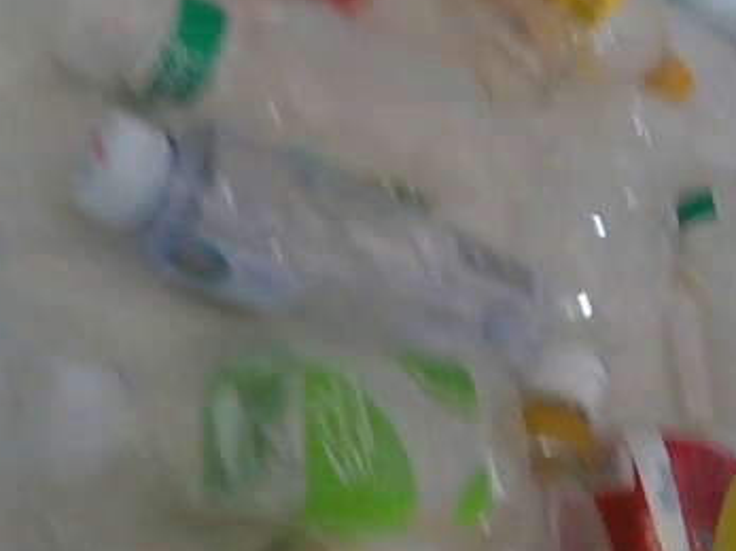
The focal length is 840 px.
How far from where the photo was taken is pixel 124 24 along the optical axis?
25.3 centimetres

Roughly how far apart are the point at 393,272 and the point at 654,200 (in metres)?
0.279

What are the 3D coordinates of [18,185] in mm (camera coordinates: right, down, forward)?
(-113, -29, 259)

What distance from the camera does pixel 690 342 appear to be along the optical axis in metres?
0.489

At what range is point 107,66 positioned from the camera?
0.851 feet

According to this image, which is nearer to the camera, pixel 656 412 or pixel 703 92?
pixel 656 412

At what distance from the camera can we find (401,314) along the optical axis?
297mm

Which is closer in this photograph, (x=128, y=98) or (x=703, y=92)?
(x=128, y=98)

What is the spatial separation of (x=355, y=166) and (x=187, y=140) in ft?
0.227

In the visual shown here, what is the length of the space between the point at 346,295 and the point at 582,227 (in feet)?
0.695

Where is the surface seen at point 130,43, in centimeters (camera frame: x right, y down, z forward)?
(-7.6, -7.4, 25.6)

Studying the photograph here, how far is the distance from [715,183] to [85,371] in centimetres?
38.9

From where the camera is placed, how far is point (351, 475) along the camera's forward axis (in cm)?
24.1

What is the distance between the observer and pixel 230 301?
0.293m

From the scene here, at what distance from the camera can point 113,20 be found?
252 mm

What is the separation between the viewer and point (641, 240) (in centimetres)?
49.2

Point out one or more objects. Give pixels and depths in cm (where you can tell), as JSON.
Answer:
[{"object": "long clear bottle", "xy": [306, 234]}, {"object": "green-label bottle", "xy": [327, 446], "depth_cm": 23.7}]
